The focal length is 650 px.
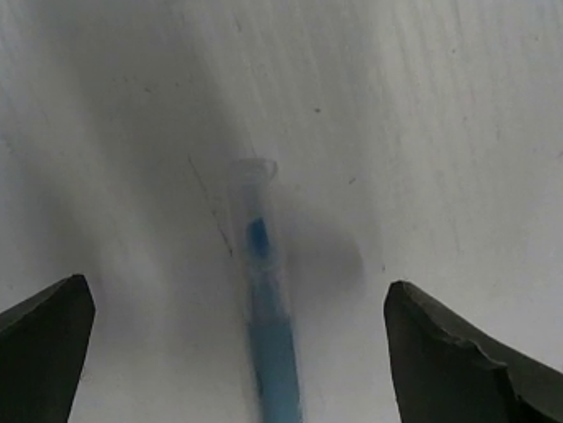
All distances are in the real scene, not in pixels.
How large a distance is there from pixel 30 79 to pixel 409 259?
0.310ft

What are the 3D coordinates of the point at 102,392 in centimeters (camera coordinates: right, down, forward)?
(-4.7, 4.8, 16.9)

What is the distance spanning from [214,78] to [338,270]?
0.184 ft

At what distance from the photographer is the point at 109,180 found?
0.140 metres

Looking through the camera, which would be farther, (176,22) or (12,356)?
(176,22)

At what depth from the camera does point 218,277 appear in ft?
0.508

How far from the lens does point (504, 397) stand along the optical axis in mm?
83

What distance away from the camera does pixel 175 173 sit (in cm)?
14.1

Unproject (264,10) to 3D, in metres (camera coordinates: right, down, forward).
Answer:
(-0.003, -0.039, 0.126)

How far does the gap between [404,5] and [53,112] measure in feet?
0.244

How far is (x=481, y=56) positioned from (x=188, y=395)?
112 millimetres

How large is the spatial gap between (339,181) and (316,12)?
0.038 metres

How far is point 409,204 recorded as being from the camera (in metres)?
0.150

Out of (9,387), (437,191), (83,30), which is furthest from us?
(437,191)

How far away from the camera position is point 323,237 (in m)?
0.153

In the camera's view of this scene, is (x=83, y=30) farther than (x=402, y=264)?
No

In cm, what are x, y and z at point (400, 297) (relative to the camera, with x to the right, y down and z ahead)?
(2.5, 1.8, 13.8)

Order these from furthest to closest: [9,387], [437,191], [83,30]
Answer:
[437,191] > [83,30] > [9,387]

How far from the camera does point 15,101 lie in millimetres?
130

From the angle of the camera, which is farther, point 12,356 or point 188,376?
point 188,376

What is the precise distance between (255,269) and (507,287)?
0.065m

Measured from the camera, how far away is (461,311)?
0.167 m

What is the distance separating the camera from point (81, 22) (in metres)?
0.124
